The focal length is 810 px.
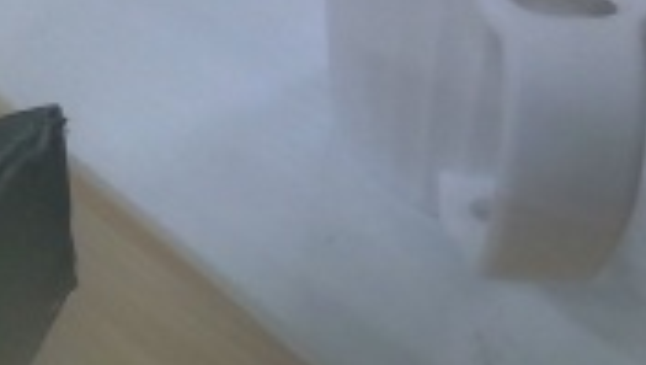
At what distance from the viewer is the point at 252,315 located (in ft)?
0.66

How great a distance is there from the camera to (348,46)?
0.18 metres

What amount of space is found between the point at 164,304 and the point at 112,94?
6.6cm

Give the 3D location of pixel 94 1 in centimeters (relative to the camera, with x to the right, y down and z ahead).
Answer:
(-7.6, -6.0, 26.0)

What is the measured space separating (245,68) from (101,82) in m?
0.04

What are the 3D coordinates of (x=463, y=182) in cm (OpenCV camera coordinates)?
(3.1, 0.0, 17.9)

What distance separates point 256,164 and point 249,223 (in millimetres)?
19

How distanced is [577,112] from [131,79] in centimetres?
15.3

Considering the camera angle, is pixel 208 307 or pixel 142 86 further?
pixel 142 86

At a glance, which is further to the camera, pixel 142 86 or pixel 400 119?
pixel 142 86

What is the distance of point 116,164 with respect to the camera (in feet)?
0.71

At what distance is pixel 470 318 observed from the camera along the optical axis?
18.8 cm

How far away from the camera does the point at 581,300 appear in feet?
0.62

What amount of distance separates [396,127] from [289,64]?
0.209 feet

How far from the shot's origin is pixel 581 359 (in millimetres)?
181

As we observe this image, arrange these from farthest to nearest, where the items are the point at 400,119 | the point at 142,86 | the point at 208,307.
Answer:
the point at 142,86
the point at 208,307
the point at 400,119

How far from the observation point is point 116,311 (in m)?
0.21

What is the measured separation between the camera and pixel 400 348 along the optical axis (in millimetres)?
183

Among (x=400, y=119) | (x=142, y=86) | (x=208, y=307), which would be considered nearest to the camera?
(x=400, y=119)

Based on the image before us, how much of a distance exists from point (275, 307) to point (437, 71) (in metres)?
0.07

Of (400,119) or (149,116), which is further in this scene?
(149,116)

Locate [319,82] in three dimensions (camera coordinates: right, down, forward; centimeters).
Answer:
(-0.1, -2.9, 23.4)

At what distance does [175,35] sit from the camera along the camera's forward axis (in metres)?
0.25
